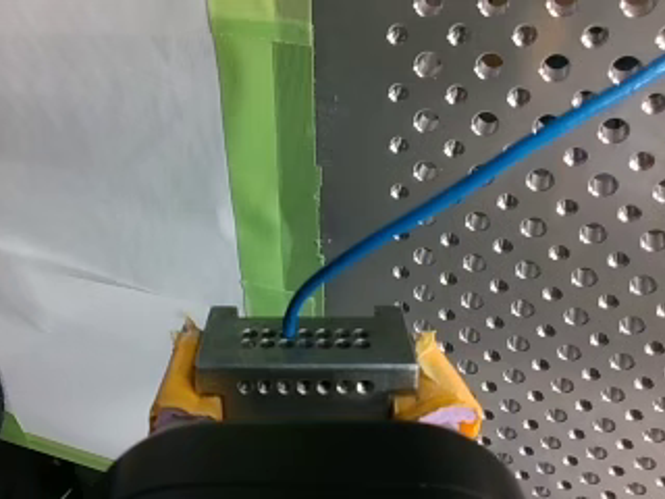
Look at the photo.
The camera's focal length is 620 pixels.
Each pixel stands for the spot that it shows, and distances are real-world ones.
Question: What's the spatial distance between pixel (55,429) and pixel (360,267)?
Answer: About 35 centimeters.

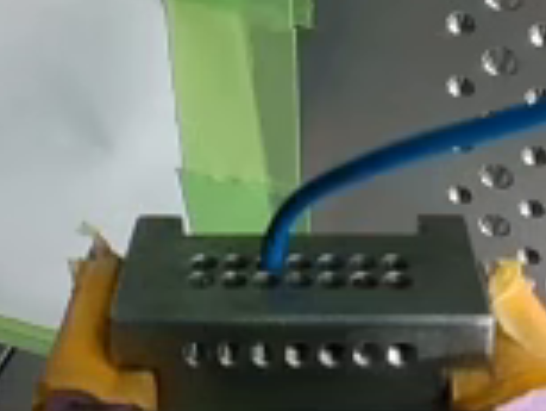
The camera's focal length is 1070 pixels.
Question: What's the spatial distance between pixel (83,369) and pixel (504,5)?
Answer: About 16 centimeters.

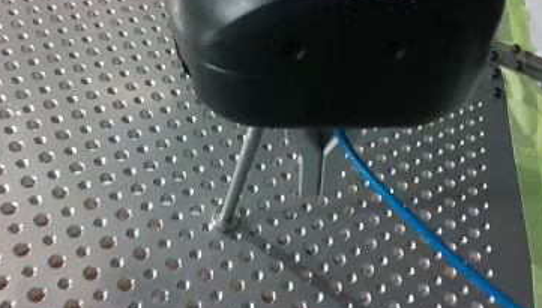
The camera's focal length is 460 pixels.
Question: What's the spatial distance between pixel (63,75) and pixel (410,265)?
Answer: About 28 centimeters.

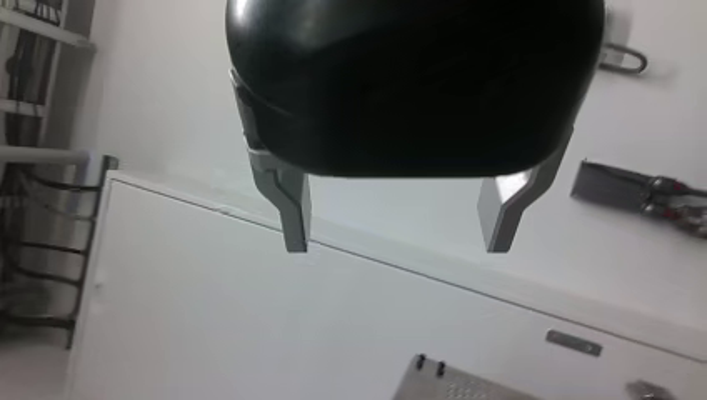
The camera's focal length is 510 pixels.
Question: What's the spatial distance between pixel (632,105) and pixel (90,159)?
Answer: About 170 centimeters.

